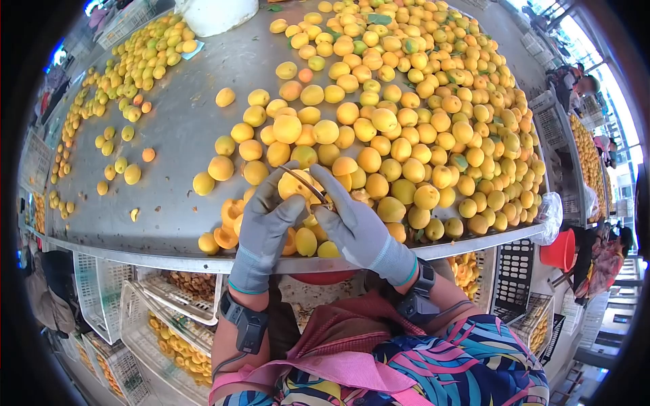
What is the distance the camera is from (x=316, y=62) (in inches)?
15.28

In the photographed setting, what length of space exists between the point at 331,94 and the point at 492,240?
0.485 metres

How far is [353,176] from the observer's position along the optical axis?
0.353 metres

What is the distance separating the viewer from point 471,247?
36.7 centimetres

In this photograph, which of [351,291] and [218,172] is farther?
[351,291]

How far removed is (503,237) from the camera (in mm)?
381

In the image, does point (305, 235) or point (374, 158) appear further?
point (374, 158)

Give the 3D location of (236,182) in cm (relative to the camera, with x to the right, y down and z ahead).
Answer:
(-20.1, -5.7, 39.6)

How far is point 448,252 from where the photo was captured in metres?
0.356

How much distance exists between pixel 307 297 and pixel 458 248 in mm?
583

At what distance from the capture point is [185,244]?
347 millimetres

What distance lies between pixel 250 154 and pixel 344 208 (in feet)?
0.727

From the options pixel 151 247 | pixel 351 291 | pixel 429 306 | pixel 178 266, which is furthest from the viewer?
pixel 351 291

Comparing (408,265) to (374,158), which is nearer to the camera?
(408,265)

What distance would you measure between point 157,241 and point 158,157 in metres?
0.194

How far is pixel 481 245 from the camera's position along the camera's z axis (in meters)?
0.373

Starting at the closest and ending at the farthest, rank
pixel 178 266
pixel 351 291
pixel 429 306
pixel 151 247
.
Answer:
1. pixel 429 306
2. pixel 178 266
3. pixel 151 247
4. pixel 351 291

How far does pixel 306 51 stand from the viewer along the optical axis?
1.277 feet

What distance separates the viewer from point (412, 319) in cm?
23.2

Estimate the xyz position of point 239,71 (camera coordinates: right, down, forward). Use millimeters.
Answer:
(-234, -342, 391)

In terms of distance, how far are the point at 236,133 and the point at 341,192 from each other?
0.821ft

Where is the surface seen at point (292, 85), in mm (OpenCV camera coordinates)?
(-85, -255, 365)

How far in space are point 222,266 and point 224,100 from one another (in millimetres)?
336
